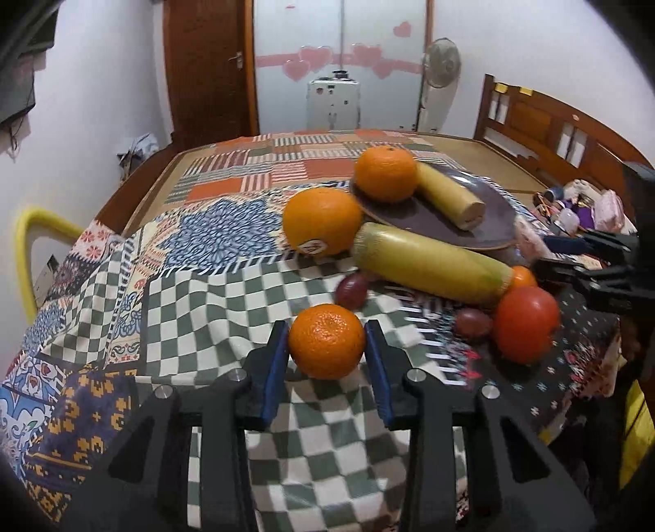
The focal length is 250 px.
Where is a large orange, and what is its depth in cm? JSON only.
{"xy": [326, 335], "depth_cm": 10.4}
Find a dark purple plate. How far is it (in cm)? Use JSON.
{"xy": [414, 215], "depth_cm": 23.8}
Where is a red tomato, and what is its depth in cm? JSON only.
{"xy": [526, 318], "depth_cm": 10.7}
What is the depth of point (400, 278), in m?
0.167
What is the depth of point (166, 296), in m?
0.166
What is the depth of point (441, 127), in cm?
179.2
